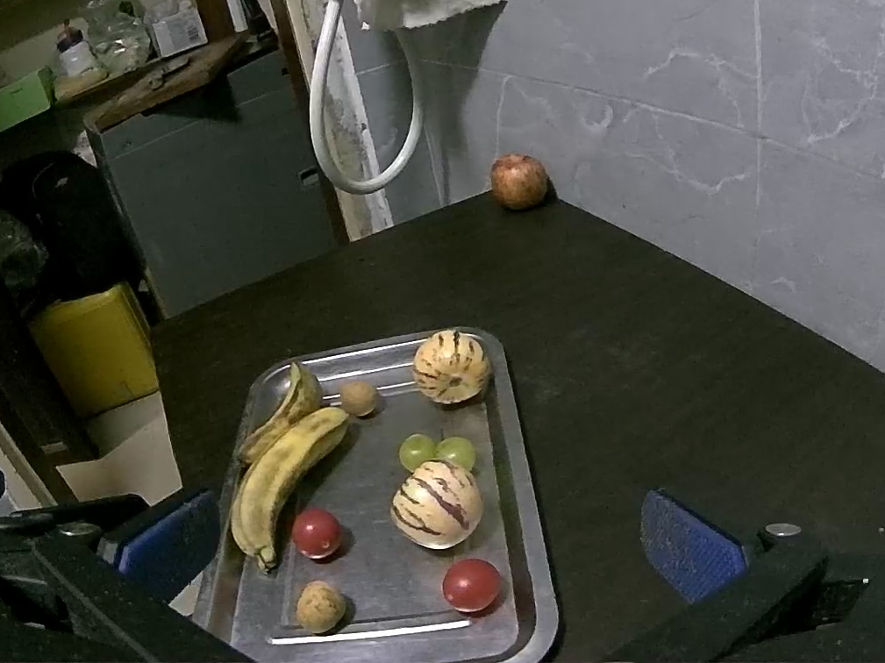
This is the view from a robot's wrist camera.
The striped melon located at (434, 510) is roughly 47 mm across.
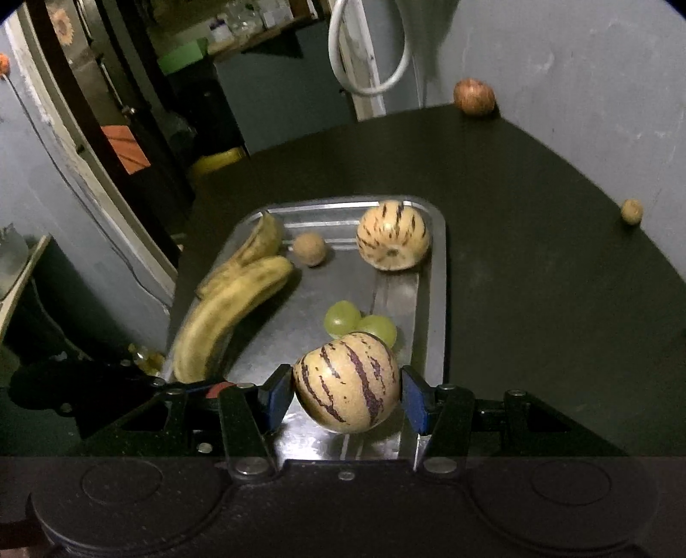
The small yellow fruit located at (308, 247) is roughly 29 mm across.
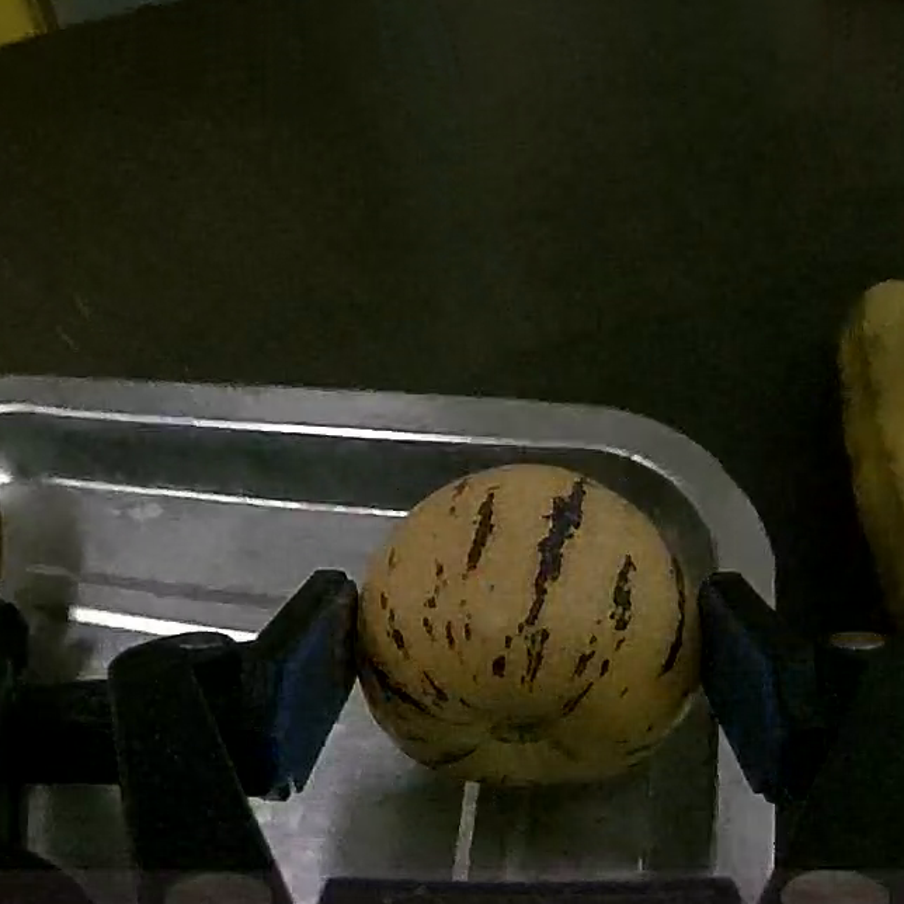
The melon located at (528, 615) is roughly 44 mm across.
